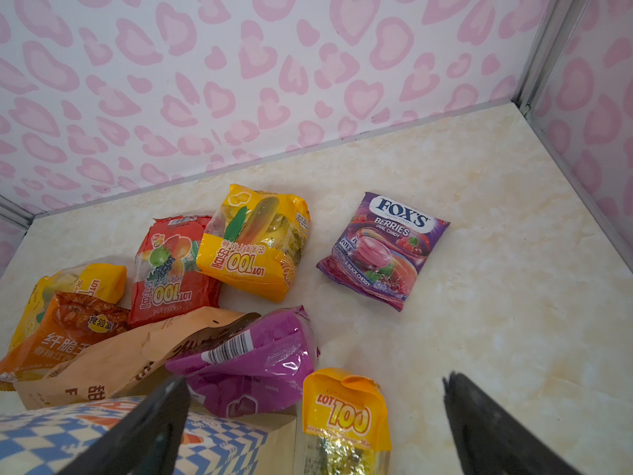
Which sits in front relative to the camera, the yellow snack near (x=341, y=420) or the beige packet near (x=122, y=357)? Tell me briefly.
Going with the yellow snack.
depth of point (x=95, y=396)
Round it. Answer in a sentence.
Point (x=95, y=396) sits about 27 cm away.
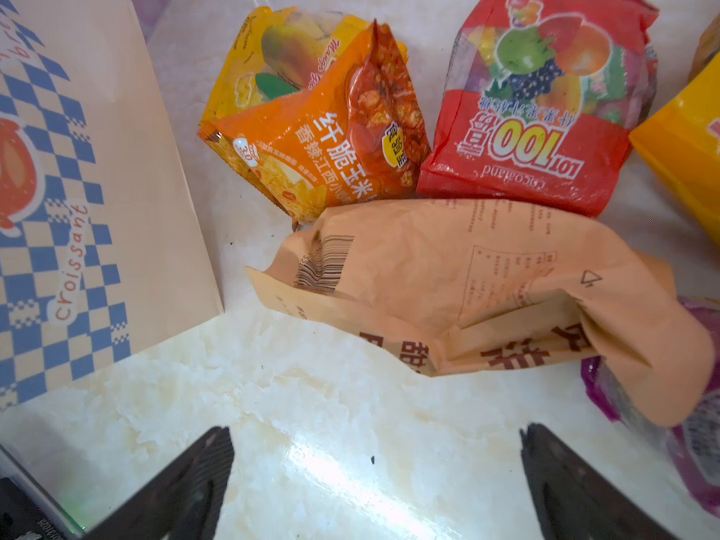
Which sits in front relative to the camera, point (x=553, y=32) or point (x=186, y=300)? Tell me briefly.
Going with point (x=553, y=32).
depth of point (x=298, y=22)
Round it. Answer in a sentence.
Point (x=298, y=22) sits about 28 cm away.
